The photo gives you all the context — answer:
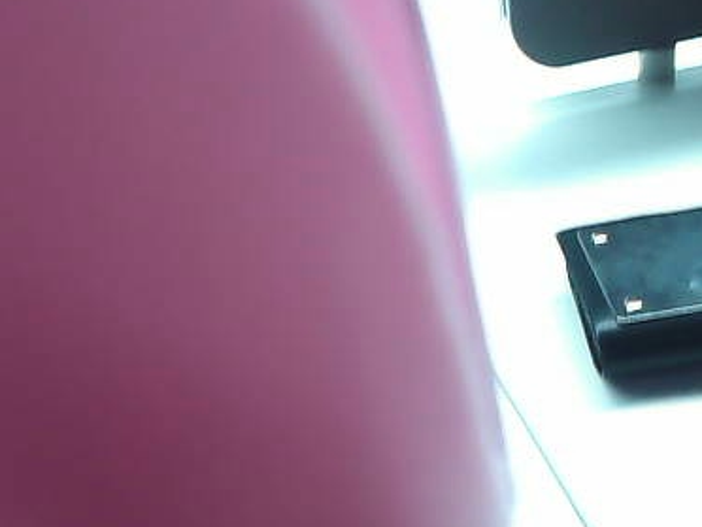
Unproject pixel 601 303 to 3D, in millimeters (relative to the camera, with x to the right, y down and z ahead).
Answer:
(89, 14, 298)

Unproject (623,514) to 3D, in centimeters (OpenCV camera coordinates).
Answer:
(8.0, 7.4, 24.6)

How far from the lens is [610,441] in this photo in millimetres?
274

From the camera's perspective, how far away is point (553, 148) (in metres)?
0.488

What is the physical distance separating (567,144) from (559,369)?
8.40 inches

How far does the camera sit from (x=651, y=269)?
30.5 centimetres

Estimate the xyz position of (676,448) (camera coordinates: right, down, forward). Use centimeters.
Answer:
(10.3, 5.9, 26.4)

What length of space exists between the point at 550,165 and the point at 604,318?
0.193 m

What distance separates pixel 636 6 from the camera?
1.686 feet

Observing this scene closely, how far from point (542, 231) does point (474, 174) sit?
8.1 cm

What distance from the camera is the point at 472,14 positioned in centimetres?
76.6

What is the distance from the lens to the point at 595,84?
56.5cm

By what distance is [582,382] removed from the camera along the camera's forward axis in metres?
0.301

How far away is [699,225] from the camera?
325 mm

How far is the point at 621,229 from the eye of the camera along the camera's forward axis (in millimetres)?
333
